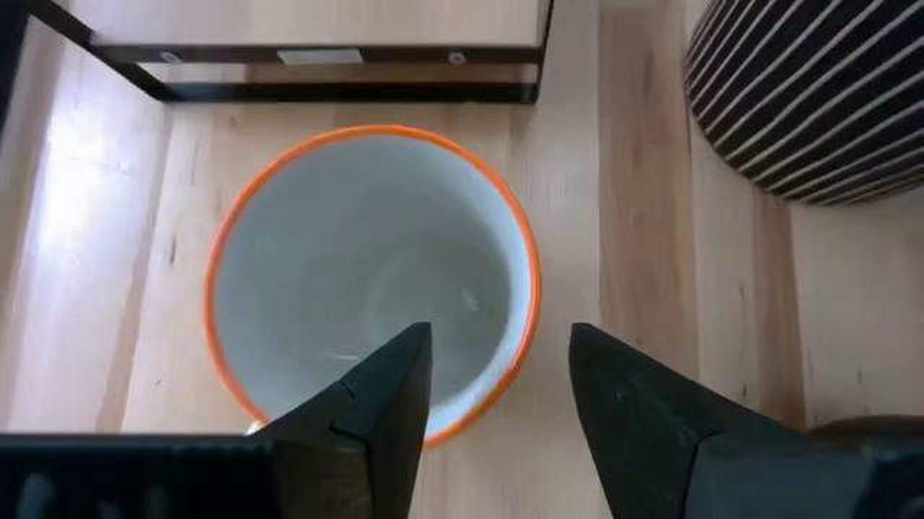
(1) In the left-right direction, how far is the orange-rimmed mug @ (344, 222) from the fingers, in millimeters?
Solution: 48 millimeters to the left, approximately.
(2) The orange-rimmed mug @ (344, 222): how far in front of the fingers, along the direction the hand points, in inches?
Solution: Around 1.8 inches to go.
